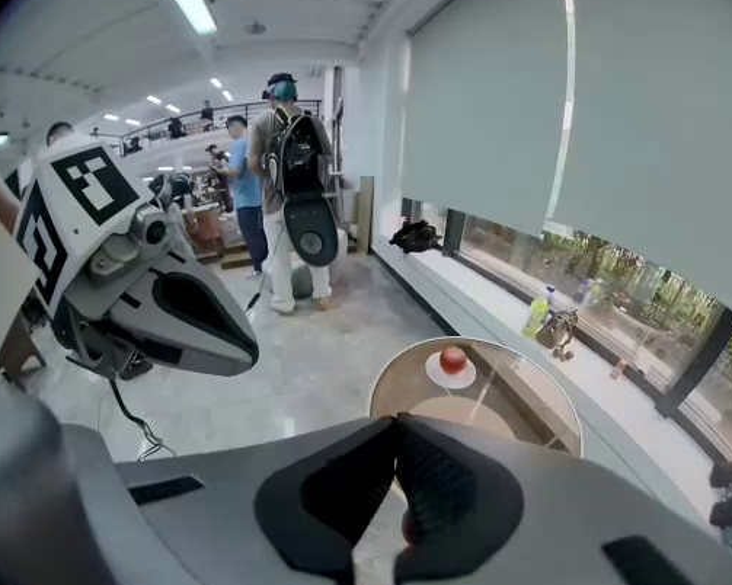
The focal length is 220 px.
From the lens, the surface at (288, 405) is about 112.9 cm away.
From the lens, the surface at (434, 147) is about 172.2 cm away.
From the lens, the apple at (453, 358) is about 60.7 cm away.
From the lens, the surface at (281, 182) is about 128.1 cm away.
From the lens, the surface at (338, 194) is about 375.1 cm away.
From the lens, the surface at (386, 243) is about 260.3 cm away.
